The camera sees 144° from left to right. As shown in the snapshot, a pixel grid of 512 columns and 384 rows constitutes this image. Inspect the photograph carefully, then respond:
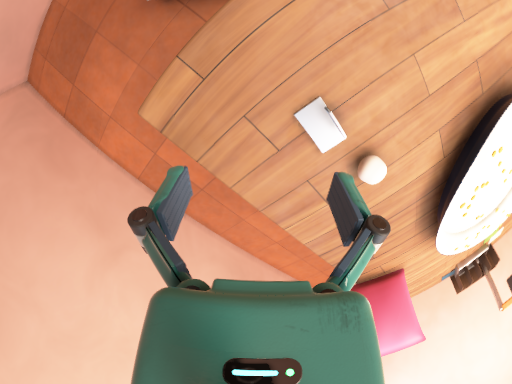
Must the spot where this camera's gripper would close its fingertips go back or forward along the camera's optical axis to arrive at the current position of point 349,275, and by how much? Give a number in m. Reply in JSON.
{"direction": "back", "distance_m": 0.061}

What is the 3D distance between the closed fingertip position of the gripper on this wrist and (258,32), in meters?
0.244

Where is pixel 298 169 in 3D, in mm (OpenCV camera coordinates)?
(82, -43, 387)

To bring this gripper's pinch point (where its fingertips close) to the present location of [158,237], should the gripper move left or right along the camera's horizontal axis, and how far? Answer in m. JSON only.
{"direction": "left", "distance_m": 0.047}

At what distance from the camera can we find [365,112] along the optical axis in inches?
11.96

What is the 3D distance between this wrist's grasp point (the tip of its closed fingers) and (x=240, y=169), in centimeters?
26.0

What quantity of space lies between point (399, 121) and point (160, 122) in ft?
1.462

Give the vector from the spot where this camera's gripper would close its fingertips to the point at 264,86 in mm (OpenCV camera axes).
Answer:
(10, -157, 153)

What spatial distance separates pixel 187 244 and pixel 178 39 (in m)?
1.292

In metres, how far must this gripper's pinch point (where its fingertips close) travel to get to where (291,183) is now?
0.282

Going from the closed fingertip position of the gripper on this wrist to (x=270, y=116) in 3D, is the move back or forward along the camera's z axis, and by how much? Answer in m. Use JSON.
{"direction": "forward", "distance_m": 0.185}

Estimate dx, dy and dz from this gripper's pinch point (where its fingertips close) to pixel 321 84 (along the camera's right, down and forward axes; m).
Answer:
(0.100, -0.163, 0.145)

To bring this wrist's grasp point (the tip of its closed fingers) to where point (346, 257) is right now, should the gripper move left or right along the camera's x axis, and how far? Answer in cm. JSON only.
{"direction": "right", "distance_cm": 3.5}

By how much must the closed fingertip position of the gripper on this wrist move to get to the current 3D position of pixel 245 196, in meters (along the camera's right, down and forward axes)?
(-0.026, 0.016, 0.299)

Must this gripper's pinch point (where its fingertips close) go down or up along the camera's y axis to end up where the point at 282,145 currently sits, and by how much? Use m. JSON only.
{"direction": "up", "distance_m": 0.076}

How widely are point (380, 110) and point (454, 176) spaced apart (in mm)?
317

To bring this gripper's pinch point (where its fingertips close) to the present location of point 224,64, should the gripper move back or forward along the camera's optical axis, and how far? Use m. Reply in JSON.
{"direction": "forward", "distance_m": 0.130}

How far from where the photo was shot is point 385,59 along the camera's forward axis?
238mm

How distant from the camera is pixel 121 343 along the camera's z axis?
66.4cm

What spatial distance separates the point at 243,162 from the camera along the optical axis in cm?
38.1
